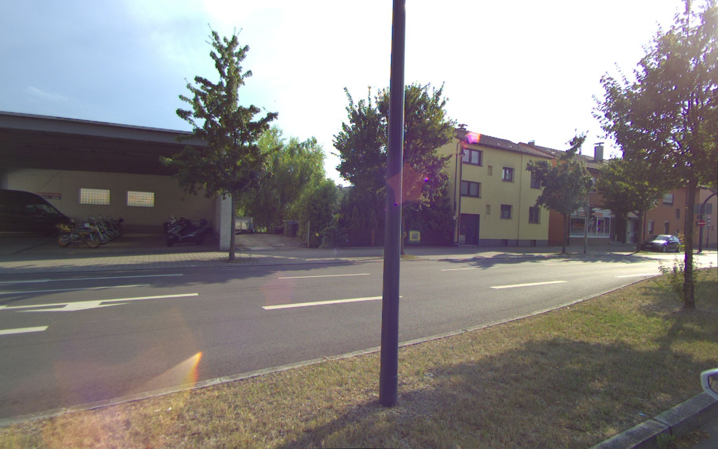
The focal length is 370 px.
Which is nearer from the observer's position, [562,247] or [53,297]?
[53,297]

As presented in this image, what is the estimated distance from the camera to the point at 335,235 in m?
21.0

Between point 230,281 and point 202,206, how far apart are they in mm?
27872

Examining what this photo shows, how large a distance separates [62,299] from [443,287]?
7.74 m

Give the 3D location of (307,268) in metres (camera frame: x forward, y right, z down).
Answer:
(12.01, -1.75, 1.29)

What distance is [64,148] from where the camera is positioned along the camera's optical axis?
2054 centimetres

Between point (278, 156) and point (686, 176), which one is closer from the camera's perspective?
point (686, 176)

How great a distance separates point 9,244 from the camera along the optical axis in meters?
16.3

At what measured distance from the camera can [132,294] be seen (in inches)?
288

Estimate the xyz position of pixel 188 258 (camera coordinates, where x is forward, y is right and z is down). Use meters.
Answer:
(13.55, -6.39, 1.11)

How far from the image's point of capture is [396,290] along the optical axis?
8287 mm

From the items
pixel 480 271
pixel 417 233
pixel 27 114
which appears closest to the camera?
pixel 480 271

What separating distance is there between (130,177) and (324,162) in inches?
673

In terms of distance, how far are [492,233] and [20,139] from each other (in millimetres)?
27776

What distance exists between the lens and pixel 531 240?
30.2m

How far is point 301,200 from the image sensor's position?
26731 mm

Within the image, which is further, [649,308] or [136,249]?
[136,249]

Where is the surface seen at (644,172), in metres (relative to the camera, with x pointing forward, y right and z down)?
(6.86, 5.28, -0.98)

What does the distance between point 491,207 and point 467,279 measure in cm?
1864

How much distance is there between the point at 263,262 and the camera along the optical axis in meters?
13.7

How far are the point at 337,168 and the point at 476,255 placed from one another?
27.6 ft

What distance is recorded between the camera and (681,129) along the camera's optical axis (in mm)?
6169

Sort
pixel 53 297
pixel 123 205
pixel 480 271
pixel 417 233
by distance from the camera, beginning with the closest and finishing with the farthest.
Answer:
pixel 53 297 < pixel 480 271 < pixel 417 233 < pixel 123 205
